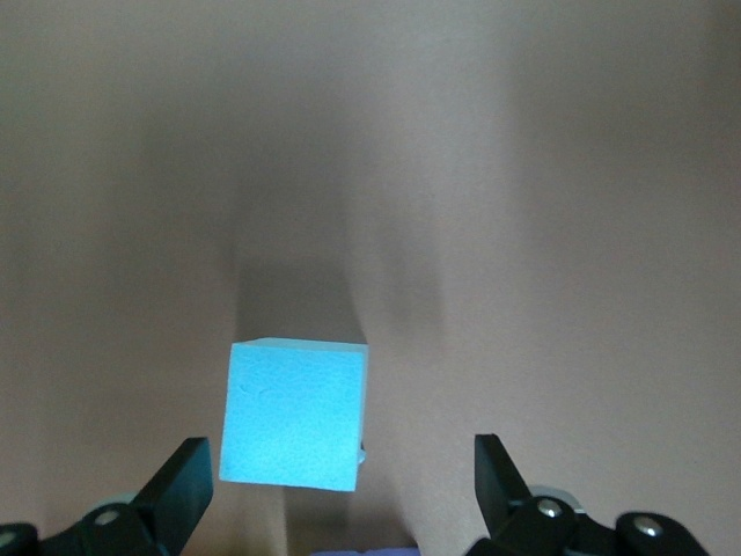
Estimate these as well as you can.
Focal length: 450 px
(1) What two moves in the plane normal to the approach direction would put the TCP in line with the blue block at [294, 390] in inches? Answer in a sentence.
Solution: Move the gripper 0.9 in to the left and 0.3 in up.
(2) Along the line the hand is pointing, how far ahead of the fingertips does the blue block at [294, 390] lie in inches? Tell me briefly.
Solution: About 1.3 in.
